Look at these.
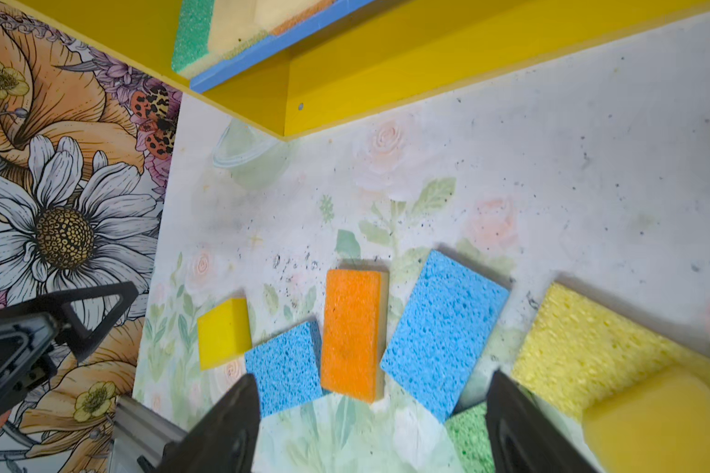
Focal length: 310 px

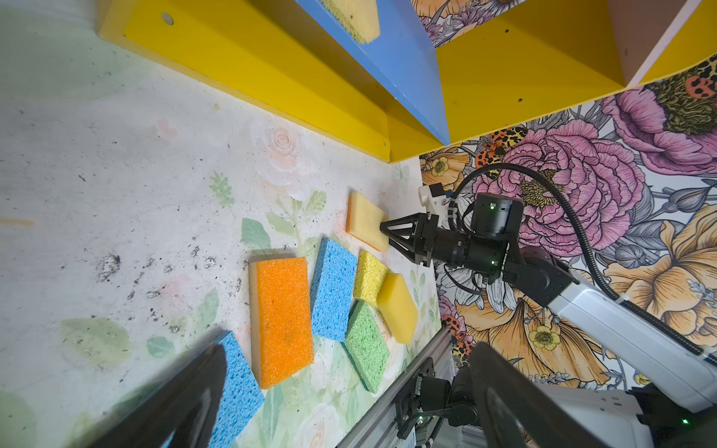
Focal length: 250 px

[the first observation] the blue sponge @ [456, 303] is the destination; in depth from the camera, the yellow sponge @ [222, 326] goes closer
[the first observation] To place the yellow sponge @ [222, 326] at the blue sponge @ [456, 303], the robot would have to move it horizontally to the right in the image.
